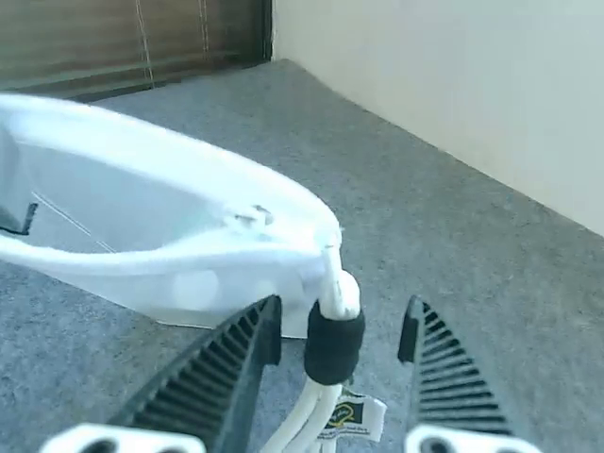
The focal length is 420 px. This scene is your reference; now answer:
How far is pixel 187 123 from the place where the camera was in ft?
1.64

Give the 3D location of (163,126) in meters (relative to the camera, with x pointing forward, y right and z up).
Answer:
(0.490, -0.173, 0.115)

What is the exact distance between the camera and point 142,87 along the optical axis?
616mm

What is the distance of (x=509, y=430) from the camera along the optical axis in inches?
3.06

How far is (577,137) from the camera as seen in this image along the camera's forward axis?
39.6 centimetres

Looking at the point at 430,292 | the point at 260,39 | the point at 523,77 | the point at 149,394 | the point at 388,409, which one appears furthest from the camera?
the point at 260,39

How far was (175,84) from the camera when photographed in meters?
0.58

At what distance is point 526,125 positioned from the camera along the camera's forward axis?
428 mm

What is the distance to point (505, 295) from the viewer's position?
333 mm

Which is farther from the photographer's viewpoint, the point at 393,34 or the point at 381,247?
the point at 393,34

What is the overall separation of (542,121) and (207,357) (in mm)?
424

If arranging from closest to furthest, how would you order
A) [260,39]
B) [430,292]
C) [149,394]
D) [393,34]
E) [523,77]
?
[149,394], [430,292], [523,77], [393,34], [260,39]

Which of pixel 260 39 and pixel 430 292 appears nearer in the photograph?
pixel 430 292

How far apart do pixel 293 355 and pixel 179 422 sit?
0.21m

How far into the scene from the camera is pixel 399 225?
1.268ft

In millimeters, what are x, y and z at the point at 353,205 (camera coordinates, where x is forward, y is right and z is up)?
(404, 37, 20)

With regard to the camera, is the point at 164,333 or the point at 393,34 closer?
the point at 164,333

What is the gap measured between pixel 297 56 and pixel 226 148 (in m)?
0.29

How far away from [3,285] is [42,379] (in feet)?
0.31

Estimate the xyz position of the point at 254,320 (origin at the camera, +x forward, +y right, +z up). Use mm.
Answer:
(113, -16, -25)

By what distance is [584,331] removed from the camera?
1.025ft

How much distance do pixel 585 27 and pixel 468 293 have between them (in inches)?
9.82

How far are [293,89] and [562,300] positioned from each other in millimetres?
421
